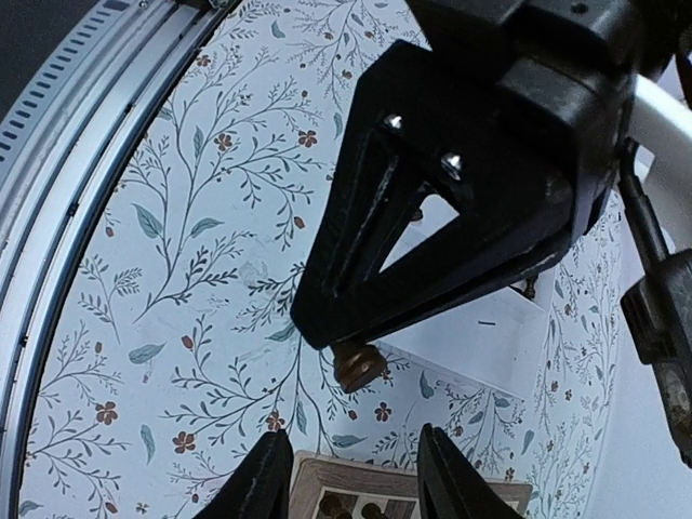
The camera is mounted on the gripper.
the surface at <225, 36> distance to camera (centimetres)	31.1
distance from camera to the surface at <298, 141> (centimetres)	32.1
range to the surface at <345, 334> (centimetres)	9.8
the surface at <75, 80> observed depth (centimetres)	24.1
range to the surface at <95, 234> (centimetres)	23.6
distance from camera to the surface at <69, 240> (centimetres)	22.5
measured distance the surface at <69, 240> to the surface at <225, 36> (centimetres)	24.2
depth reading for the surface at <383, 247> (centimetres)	11.9
